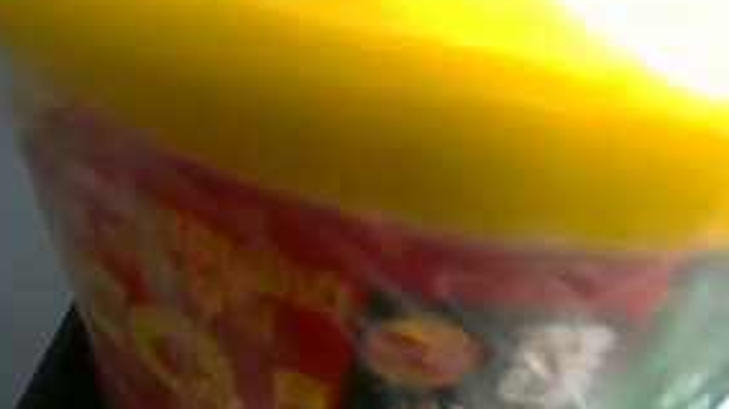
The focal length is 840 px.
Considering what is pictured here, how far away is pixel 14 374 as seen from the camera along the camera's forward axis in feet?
0.773

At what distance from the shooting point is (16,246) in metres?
0.266

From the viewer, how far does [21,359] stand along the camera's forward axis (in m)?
0.239

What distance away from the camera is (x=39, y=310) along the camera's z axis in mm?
251
